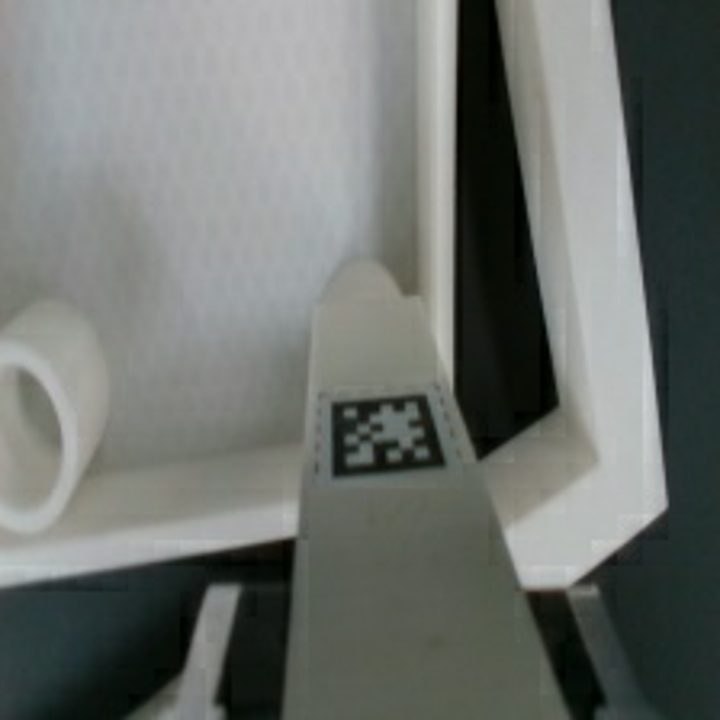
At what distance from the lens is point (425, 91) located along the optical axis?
0.161 metres

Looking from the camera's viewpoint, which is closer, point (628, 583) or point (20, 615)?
point (20, 615)

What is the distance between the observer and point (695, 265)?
190 mm

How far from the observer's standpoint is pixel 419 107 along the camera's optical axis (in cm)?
16.6

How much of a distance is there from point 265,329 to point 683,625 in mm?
188

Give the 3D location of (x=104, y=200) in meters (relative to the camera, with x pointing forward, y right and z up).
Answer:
(0.163, -0.083, 0.028)

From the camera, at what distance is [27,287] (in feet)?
0.543

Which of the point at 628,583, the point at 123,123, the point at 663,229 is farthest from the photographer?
the point at 628,583

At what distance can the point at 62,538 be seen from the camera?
0.162 meters

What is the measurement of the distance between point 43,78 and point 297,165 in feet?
0.256

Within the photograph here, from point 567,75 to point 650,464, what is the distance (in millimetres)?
79

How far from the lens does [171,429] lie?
178mm

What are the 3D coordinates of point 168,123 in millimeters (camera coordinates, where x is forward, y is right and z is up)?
(161, -62, 41)

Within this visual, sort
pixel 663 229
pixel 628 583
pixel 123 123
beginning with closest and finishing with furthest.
pixel 123 123 < pixel 663 229 < pixel 628 583

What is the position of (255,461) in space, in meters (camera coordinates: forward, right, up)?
(0.175, -0.038, -0.021)

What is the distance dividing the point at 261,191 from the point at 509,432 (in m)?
0.104

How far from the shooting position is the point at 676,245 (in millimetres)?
188

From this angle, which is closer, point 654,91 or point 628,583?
point 654,91

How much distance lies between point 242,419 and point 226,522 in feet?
0.082

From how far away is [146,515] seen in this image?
16.4cm

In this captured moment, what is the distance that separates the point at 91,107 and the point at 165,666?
0.118 meters

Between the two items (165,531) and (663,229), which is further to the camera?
(663,229)

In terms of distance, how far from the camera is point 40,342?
15.1cm
